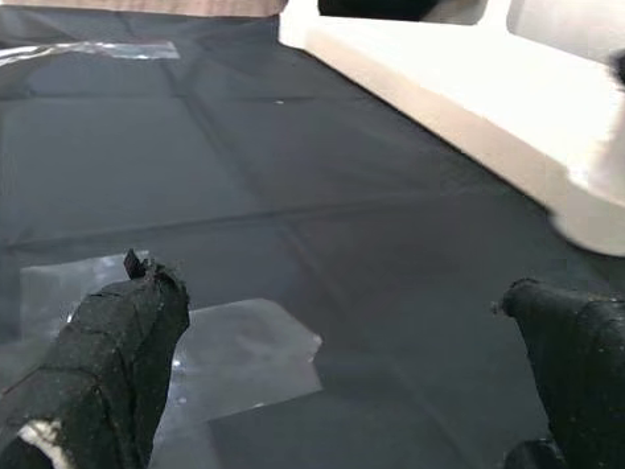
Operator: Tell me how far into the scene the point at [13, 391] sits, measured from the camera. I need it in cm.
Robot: 6.4
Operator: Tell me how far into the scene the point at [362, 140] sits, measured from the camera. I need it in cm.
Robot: 38.3
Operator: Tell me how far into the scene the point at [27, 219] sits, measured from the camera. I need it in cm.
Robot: 24.1
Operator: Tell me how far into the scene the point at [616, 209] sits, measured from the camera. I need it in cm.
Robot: 28.9
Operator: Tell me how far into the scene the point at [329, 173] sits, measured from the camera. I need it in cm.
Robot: 32.8
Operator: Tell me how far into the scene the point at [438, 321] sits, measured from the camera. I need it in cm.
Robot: 21.8
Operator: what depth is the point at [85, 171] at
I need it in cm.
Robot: 28.7
